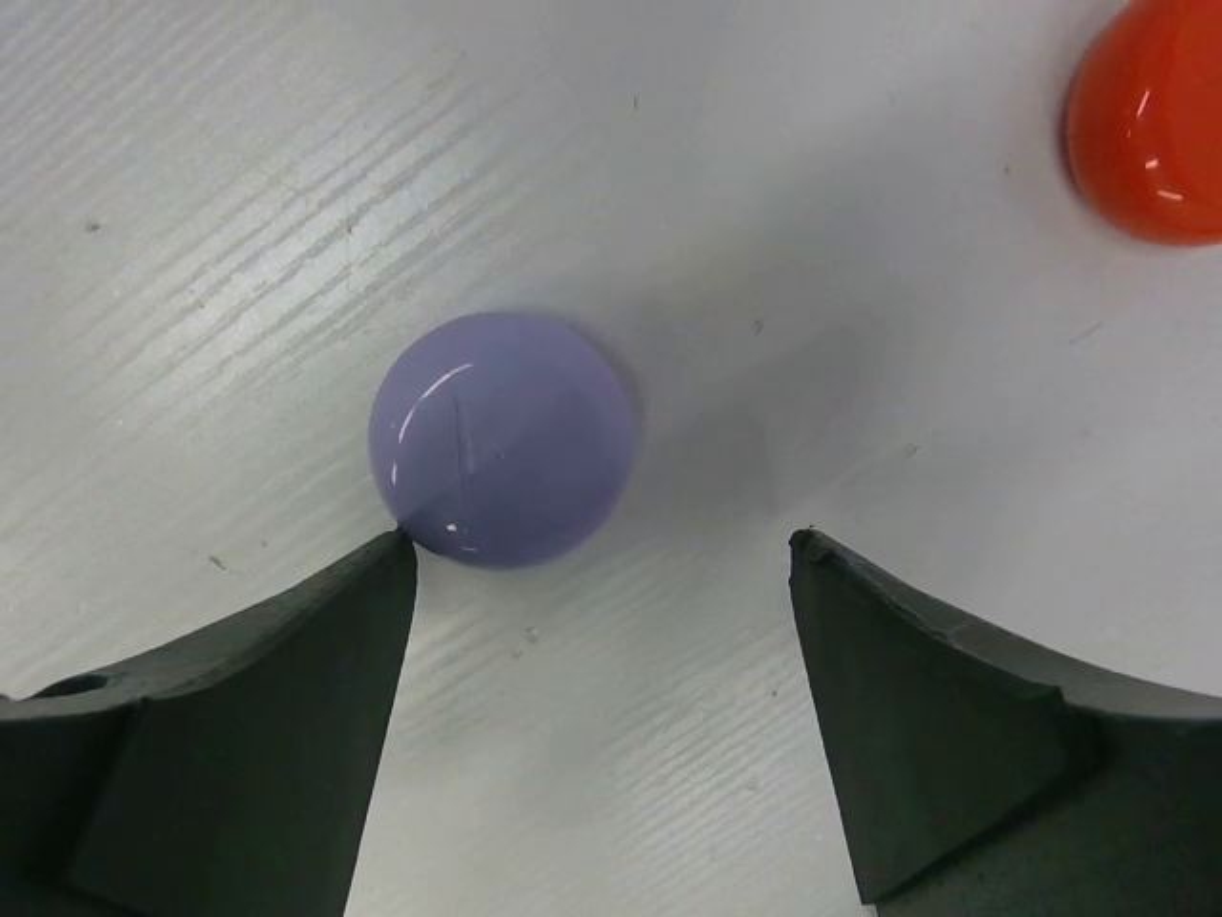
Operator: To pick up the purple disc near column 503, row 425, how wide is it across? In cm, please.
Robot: I'd put it at 5.1 cm.
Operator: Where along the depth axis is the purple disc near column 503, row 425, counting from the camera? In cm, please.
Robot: I'd estimate 14.0 cm.
